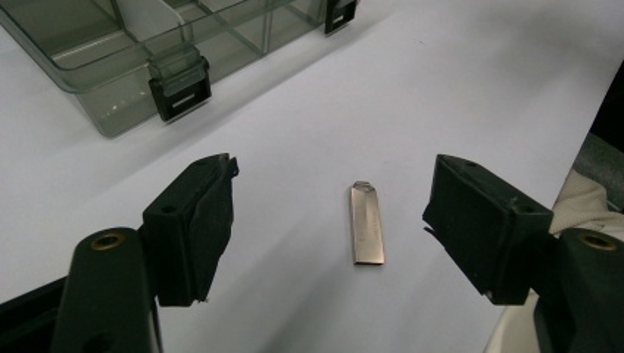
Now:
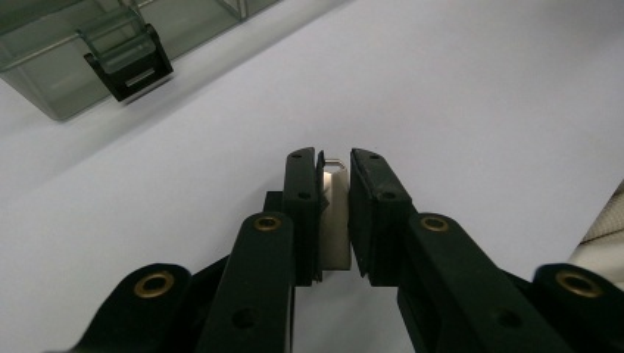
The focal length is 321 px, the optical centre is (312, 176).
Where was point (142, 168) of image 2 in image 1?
hidden
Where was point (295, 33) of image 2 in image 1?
[308, 68]
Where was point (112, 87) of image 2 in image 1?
[163, 108]
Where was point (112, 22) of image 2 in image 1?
[177, 54]
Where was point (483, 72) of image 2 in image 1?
[457, 105]
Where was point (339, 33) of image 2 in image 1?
[344, 69]
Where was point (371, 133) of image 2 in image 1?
[380, 150]
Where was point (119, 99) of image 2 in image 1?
[166, 119]
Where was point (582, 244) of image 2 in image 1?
hidden
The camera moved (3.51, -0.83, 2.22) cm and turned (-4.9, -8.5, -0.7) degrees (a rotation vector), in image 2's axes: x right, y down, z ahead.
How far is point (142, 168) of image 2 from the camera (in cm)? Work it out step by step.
In image 1: hidden, so can't triangulate
Depth by eye ≈ 12.6 cm
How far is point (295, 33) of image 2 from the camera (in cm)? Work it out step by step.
In image 1: (308, 68)
Lens distortion: small
With the camera's turn undone = (308, 68) rotated by (4.9, 8.5, 0.7) degrees = (358, 35)
Parallax in x = 358 - 295 = 63 px
Pixels from centre = 358 - 312 = 46 px
Depth = (focal length · move right - pixels from centre · move ahead) / parallax = (321 · 3.51 - 46 · 2.22) / 63 = (1126.71 - 102.12) / 63 = 1024.59 / 63 = 16.3 cm
